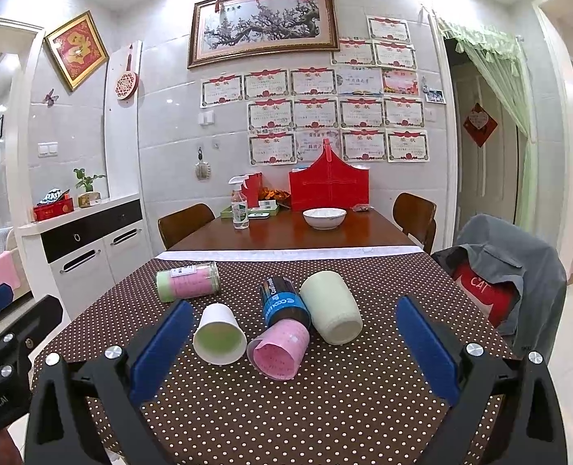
> Does the camera see the spot at (254,118) at a greater distance than the spot at (353,394)? True or false?
True
> Distance between the spot at (299,51) and the pink cup at (279,353) please
(in mm) Roughly is fine.
Roughly 1582 millimetres.
